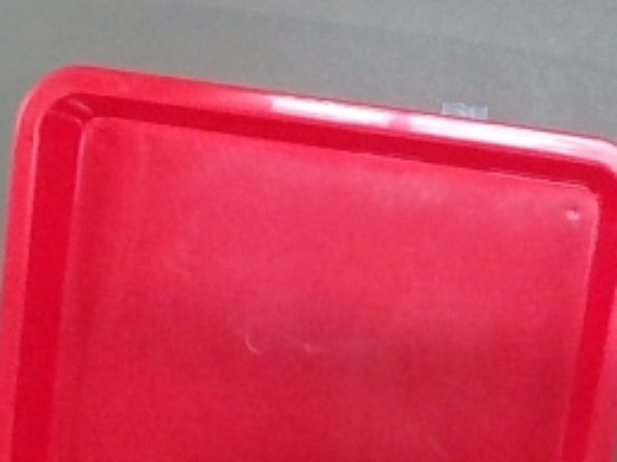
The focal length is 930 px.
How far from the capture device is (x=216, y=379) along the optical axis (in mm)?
519

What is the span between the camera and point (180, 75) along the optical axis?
51.5 cm

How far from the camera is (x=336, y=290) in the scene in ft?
1.655

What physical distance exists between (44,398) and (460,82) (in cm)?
28.8

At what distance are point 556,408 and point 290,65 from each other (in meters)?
0.232

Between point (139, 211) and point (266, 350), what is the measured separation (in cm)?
10.3

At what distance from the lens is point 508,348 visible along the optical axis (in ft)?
1.603

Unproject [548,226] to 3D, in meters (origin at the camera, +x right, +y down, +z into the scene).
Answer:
(0.127, -0.002, 0.482)

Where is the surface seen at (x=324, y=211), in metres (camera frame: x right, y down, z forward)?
(0.009, -0.010, 0.503)

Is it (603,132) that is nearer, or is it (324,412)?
(603,132)

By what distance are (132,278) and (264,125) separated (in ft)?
0.378

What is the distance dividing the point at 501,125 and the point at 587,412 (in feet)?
0.502

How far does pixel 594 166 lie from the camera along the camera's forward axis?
44.9cm

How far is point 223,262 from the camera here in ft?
1.690

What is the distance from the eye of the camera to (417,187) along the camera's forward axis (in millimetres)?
493

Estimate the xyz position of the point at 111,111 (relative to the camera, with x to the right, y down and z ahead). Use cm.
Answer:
(-10.3, -6.2, 51.0)

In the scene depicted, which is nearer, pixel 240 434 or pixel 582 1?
pixel 582 1

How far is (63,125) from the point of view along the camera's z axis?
511 mm

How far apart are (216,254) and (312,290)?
56 millimetres

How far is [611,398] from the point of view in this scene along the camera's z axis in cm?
45.2
